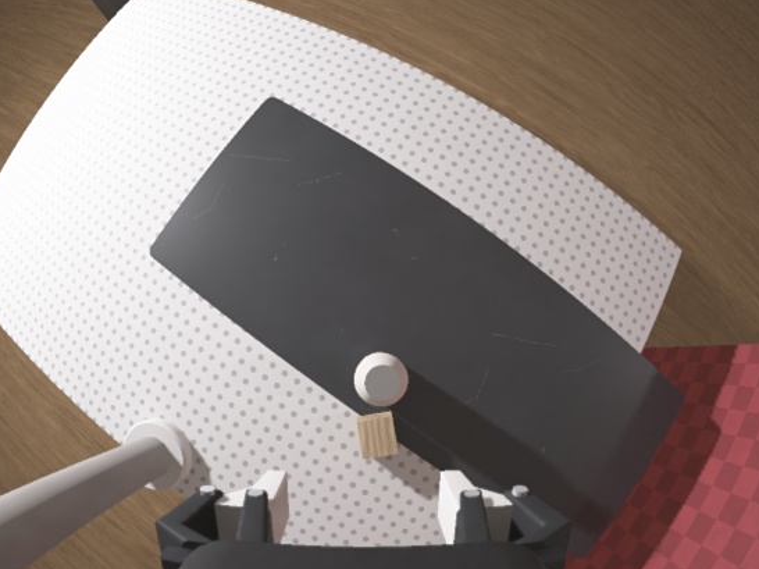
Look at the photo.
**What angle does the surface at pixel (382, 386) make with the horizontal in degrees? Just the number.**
0

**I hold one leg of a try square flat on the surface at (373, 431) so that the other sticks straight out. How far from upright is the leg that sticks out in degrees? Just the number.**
0

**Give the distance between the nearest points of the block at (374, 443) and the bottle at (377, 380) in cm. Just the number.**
1.8

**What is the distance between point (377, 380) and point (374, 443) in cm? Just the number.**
11.1

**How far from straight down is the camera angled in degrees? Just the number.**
9

